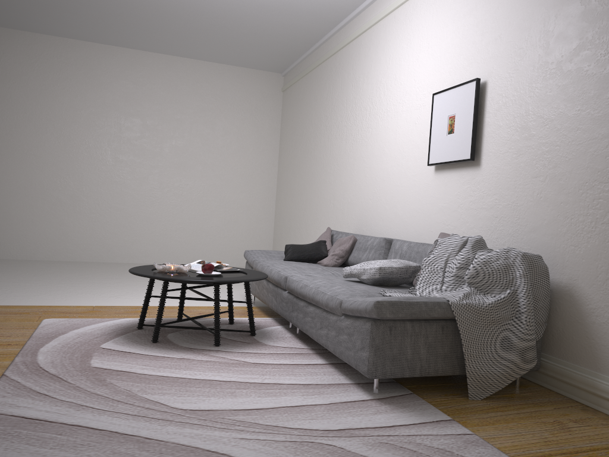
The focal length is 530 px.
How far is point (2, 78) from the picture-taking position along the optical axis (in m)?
7.33

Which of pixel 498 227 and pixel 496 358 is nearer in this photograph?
pixel 496 358

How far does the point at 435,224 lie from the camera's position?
4180 millimetres

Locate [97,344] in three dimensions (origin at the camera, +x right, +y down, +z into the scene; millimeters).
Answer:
(-1385, 704, 3204)

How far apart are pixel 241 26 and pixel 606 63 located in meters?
4.93

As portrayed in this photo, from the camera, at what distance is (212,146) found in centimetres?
837

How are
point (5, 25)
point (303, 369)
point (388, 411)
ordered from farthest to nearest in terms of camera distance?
point (5, 25), point (303, 369), point (388, 411)

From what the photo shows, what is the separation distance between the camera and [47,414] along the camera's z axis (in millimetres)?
2117

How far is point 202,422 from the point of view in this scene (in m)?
2.14

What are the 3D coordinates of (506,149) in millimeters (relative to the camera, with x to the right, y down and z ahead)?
(1180, -518, 3438)

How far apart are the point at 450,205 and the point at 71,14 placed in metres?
5.50

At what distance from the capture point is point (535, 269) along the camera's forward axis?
2.87m

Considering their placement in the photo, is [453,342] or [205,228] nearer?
[453,342]

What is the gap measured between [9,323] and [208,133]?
17.0 ft

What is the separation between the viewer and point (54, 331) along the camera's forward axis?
3.46m

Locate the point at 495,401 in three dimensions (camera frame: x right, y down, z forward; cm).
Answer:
(86, 88, 268)

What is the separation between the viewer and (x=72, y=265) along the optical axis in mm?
7277

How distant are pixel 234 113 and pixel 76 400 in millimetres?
6718

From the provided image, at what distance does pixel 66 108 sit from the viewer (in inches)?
300

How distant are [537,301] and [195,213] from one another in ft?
20.8

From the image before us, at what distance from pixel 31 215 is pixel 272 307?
5.07m

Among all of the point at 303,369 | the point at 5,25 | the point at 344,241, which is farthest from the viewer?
the point at 5,25

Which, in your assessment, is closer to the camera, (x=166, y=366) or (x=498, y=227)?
(x=166, y=366)
